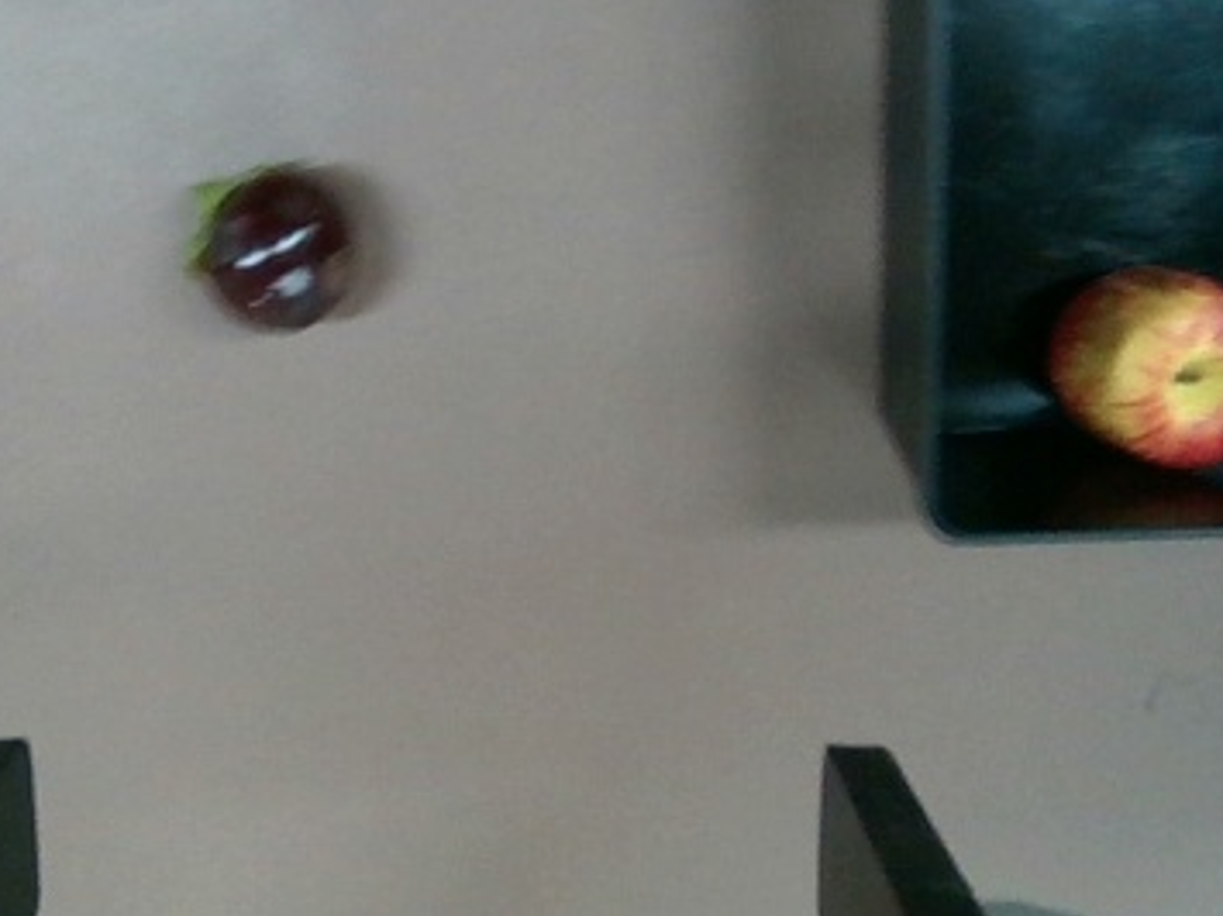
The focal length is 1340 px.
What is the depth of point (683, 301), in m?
0.537
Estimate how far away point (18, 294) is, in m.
0.543
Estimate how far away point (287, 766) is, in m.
0.581
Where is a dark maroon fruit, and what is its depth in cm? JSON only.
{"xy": [273, 246], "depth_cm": 48.3}
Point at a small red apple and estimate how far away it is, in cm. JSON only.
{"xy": [1169, 363], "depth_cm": 46.5}
